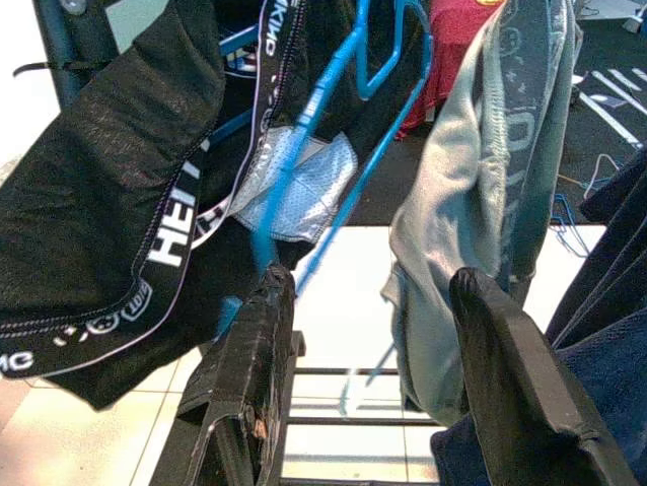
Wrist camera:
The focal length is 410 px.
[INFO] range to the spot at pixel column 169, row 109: 203 mm
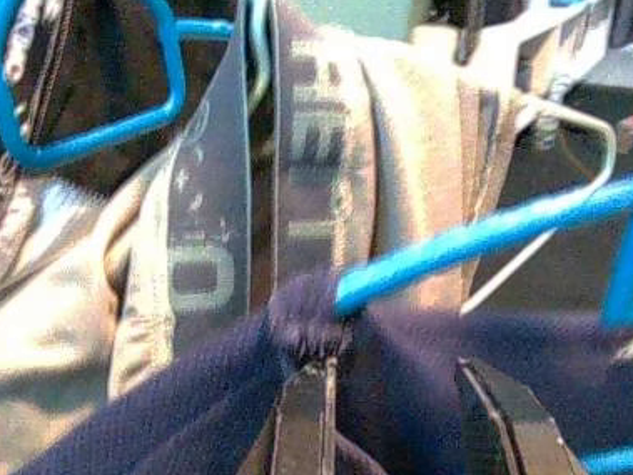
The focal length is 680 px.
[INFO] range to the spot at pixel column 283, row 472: 77 mm
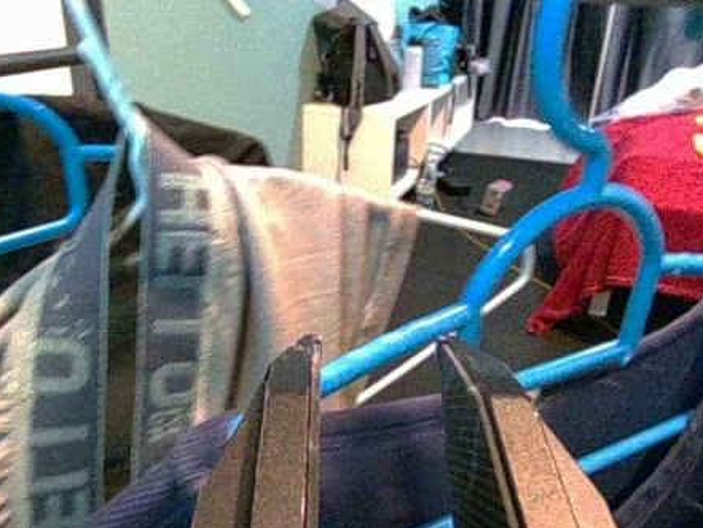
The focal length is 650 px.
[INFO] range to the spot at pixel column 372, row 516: 169 mm
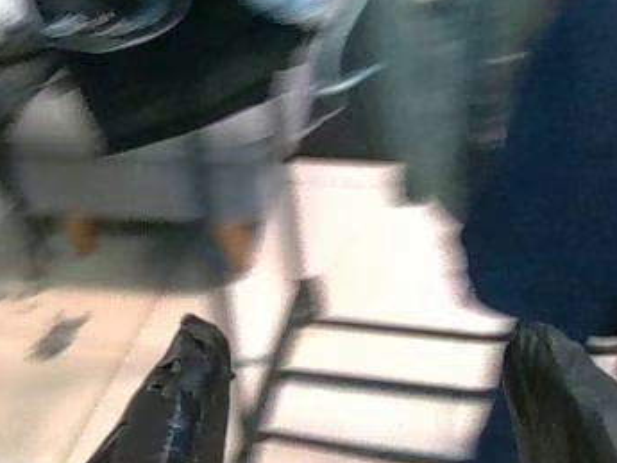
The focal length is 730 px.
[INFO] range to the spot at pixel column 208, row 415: 85 mm
